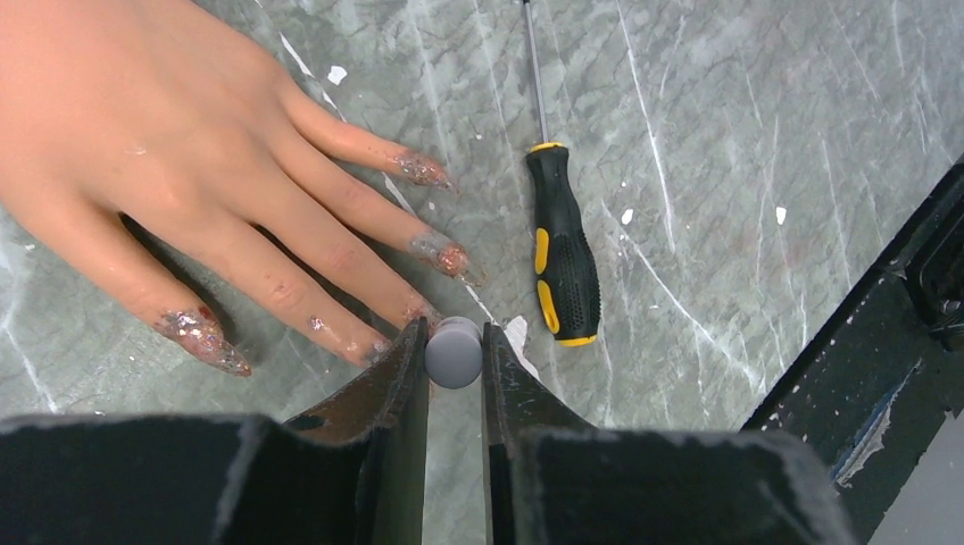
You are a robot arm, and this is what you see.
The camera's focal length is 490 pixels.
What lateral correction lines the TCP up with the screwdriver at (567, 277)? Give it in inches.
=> Should be 1.6 in to the right.
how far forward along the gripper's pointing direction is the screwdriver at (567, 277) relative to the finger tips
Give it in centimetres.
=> Approx. 4.3 cm.
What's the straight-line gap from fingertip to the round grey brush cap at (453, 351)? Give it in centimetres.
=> The round grey brush cap at (453, 351) is 2.1 cm away.
